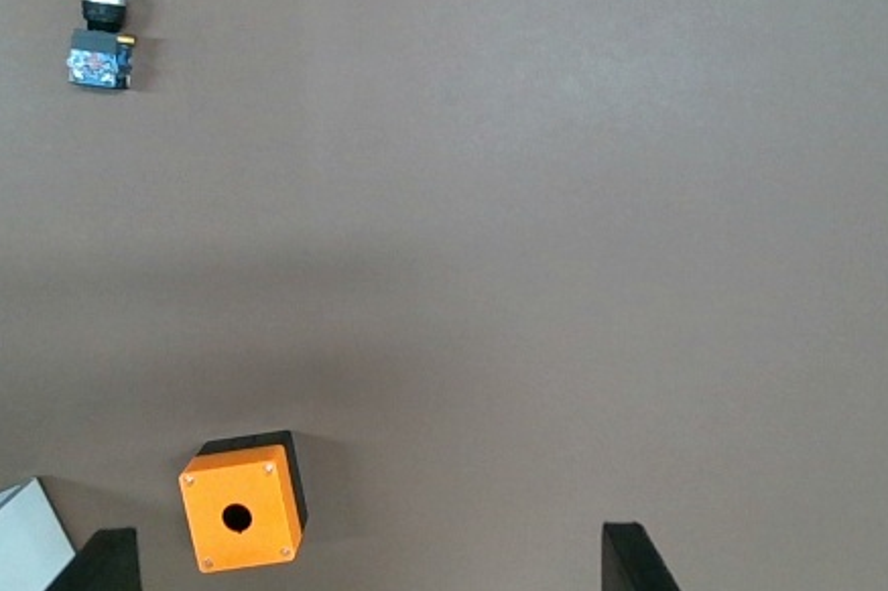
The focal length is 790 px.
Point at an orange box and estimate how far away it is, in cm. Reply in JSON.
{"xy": [244, 502], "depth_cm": 56.7}
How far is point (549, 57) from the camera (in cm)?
57.8
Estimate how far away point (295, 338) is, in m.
0.613
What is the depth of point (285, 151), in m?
0.593
